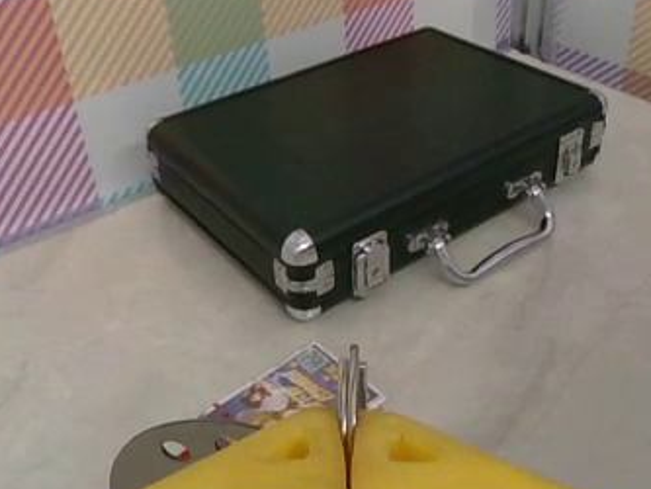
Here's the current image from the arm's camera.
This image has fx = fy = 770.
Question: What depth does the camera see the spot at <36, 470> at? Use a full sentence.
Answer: The camera depth at the spot at <36, 470> is 41.1 cm.

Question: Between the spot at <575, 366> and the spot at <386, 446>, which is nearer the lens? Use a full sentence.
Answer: Looking at the spot at <386, 446> and the spot at <575, 366>, what sits nearer the lens is the spot at <386, 446>.

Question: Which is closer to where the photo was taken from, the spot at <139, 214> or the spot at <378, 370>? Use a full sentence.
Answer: Checking the spot at <139, 214> against the spot at <378, 370>, the one with less depth is the spot at <378, 370>.

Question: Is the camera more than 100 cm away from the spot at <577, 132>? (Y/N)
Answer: N

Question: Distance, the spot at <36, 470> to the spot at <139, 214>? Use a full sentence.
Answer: A straight line from the spot at <36, 470> to the spot at <139, 214> would be 22.9 cm long.

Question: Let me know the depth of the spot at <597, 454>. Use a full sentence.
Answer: From the viewpoint of this photo, the spot at <597, 454> is 39.8 cm away.

